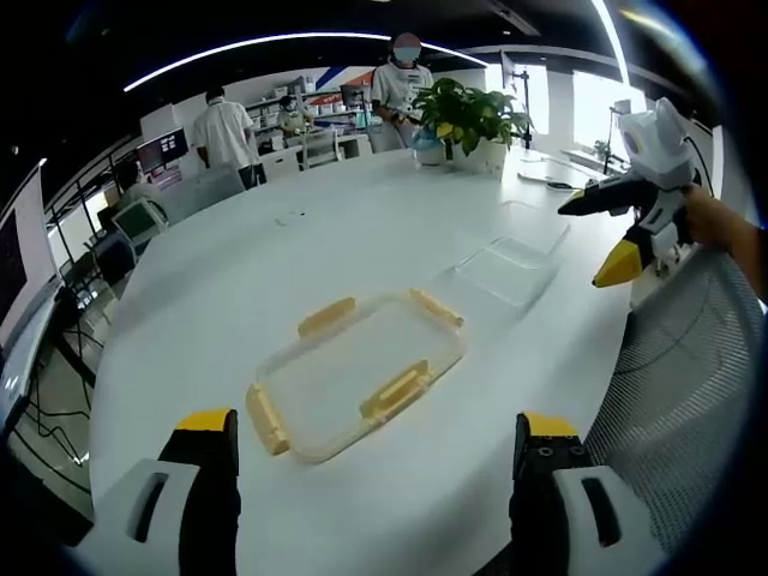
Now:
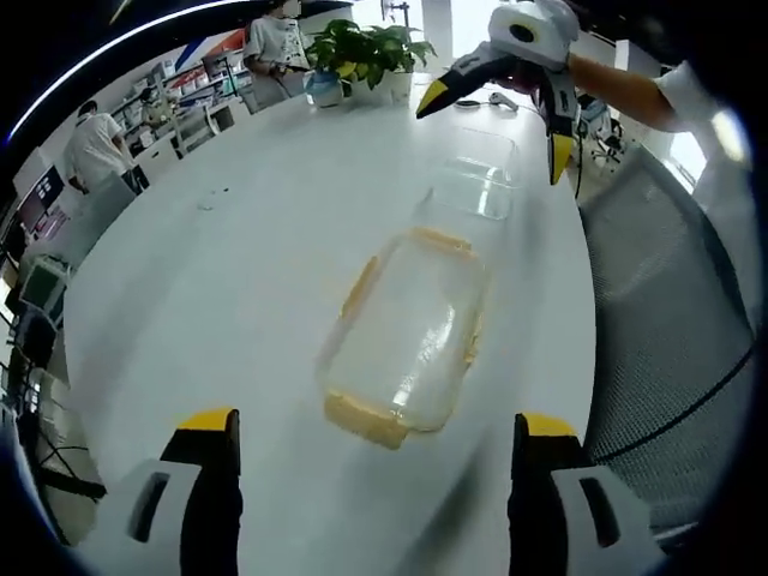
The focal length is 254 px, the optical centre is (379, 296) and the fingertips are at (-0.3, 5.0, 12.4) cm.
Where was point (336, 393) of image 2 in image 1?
[258, 387]
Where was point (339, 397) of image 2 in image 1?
[256, 390]
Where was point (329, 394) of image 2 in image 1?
[252, 385]
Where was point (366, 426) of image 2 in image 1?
[262, 425]
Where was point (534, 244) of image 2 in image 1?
[543, 338]
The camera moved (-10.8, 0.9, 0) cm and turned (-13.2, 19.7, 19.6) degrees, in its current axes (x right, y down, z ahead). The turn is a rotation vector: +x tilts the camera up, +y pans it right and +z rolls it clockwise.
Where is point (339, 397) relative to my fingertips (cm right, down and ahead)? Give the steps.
Match in image 1: (256, 390)
Lens distortion: too large to triangulate
Depth by eye ~ 16.3 cm
Right of the camera ~ -2.8 cm
Down from the camera ~ 6.9 cm
Offset = (right, down, depth) - fingertips = (-2.8, 6.9, 16.3) - (-0.3, 5.0, 12.4) = (-2.5, 1.9, 3.9) cm
Between the fingers? no
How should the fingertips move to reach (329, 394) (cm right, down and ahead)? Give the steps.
Match in image 1: (252, 385)
Lens distortion: too large to triangulate
Depth by eye ~ 16.5 cm
Right of the camera ~ -3.5 cm
Down from the camera ~ 6.8 cm
Offset = (right, down, depth) - fingertips = (-3.5, 6.8, 16.5) - (-0.3, 5.0, 12.4) = (-3.2, 1.8, 4.1) cm
Between the fingers? no
